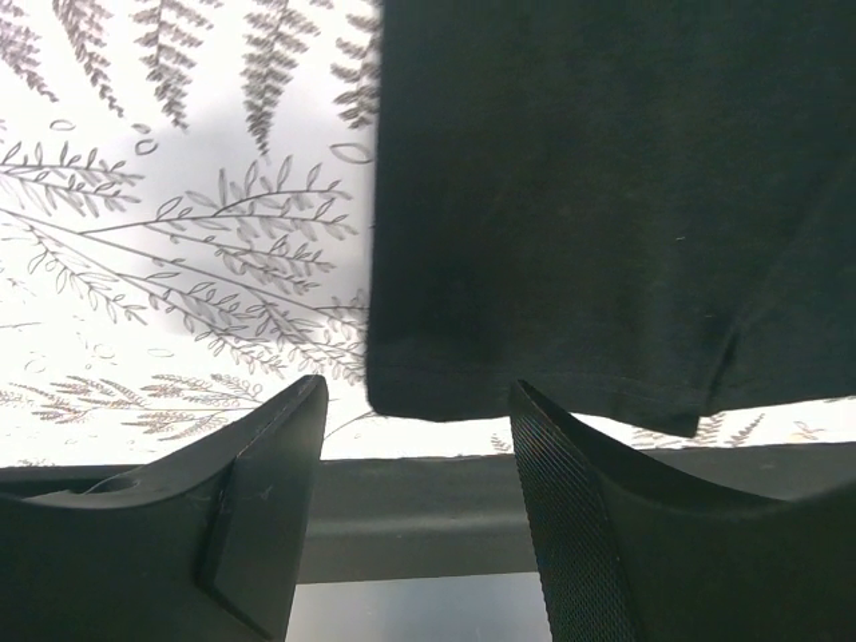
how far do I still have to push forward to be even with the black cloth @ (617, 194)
~2.9 cm

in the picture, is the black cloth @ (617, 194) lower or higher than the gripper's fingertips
Higher

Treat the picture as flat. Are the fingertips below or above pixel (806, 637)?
Above

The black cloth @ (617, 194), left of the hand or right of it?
Right

